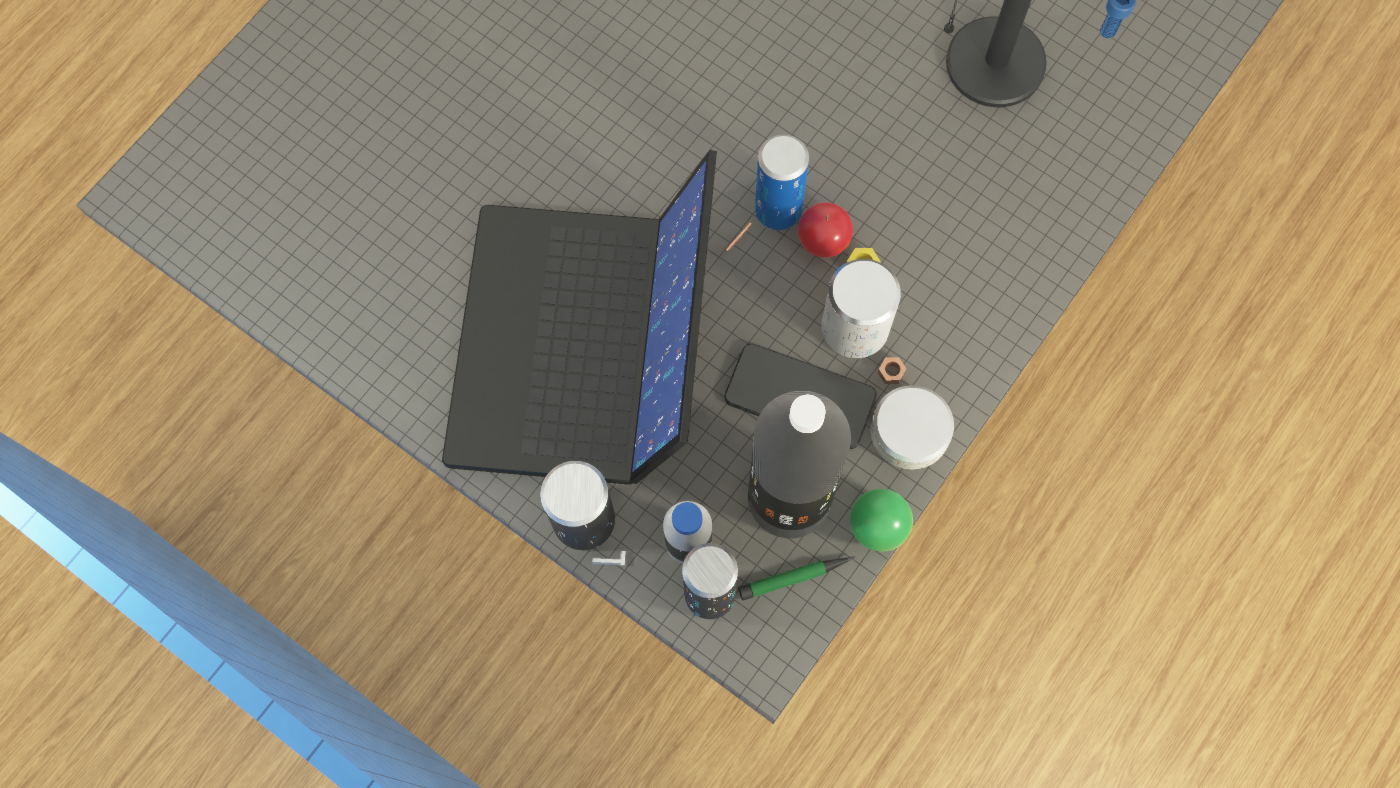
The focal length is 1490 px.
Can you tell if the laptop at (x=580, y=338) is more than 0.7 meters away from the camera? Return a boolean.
True
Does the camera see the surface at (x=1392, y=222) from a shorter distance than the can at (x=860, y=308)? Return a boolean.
False
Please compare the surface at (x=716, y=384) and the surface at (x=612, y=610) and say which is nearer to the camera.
The surface at (x=716, y=384)
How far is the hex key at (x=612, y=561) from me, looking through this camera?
1.54 meters
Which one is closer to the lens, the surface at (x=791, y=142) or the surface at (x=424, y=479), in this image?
The surface at (x=791, y=142)
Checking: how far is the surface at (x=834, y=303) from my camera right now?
1.52 meters
